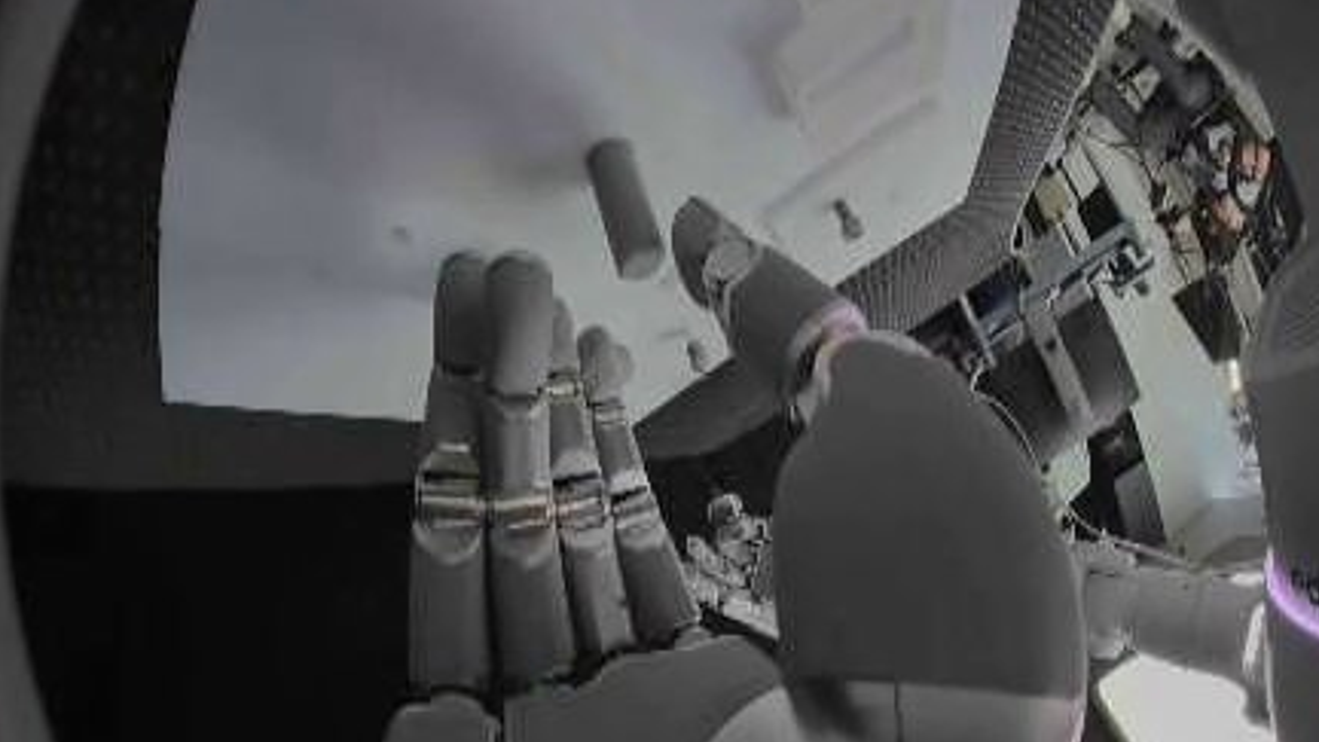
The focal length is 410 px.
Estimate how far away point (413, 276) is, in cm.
12.7
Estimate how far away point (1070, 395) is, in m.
0.95
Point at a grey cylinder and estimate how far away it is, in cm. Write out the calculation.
Pixel: (615, 175)
Edges: (606, 141), (645, 275)
Size in the image = √((645 − 606)² + (275 − 141)²) = 140 px
Real size ≈ 4.2 cm
Depth = focal length × real size ÷ size in the image = 410 × 4.2 ÷ 140 = 12.3 cm
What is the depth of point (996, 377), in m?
1.09
